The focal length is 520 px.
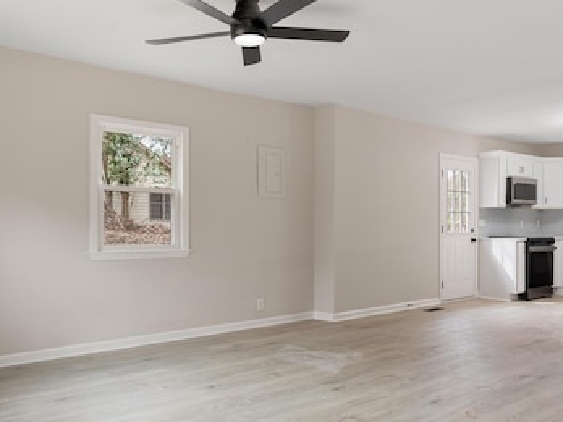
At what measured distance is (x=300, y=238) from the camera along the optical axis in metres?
6.21

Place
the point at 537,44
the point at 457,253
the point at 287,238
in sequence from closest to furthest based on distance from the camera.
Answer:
the point at 537,44, the point at 287,238, the point at 457,253

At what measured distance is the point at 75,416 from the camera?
10.3 feet

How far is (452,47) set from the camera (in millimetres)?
4202

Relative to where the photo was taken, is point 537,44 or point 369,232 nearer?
point 537,44

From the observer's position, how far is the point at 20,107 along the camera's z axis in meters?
4.43

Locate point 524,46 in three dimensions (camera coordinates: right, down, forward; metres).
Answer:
(1.96, -1.32, 4.11)

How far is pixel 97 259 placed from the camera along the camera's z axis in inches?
187

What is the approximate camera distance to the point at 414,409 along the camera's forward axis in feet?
10.2

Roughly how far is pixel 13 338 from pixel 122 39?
2.55 m

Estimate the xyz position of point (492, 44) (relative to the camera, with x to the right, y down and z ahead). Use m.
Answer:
(1.69, -1.32, 4.10)

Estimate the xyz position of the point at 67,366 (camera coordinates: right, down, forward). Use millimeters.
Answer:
(-1707, 1248, 4247)

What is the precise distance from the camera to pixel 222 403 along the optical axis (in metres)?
3.31

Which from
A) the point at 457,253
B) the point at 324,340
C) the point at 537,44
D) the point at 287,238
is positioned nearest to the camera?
the point at 537,44

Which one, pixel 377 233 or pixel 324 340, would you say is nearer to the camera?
pixel 324 340

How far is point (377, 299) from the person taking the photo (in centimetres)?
657

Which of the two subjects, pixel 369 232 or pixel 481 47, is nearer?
pixel 481 47

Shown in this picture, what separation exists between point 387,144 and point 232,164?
2.25 meters

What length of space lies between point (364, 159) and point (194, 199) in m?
2.29

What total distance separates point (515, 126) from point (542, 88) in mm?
2204

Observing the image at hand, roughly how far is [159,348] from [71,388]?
3.97 feet

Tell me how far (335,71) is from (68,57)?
92.5 inches

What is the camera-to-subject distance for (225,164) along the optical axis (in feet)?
18.4
